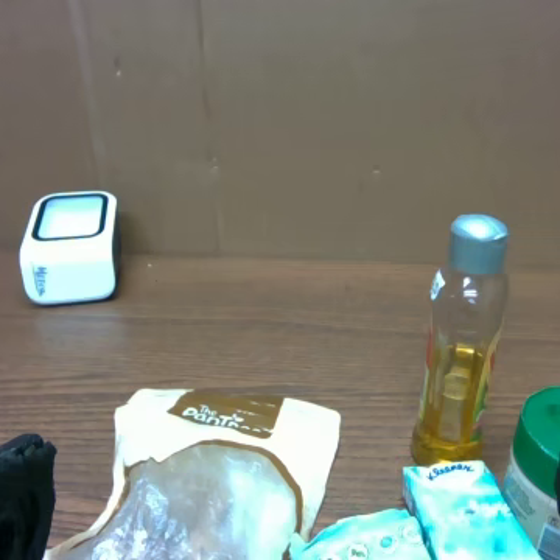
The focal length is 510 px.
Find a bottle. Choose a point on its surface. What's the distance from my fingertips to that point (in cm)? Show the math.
Where the fingertips would meet: pixel (314, 463), depth ≈ 9.5 cm
Bottle: pixel (470, 280), depth ≈ 27.6 cm
Ahead = object depth − fingertip depth = 27.6 − 9.5 = 18.1 cm
Right of the fingertips ≈ 8.5 cm
Down from the fingertips ≈ -3.3 cm
Total distance = √(ahead² + right² + down²) = √(18.1² + 8.5² + (-3.3)²) = 20.3 cm
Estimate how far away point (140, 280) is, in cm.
58.3
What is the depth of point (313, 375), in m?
0.420
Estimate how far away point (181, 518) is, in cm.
25.1
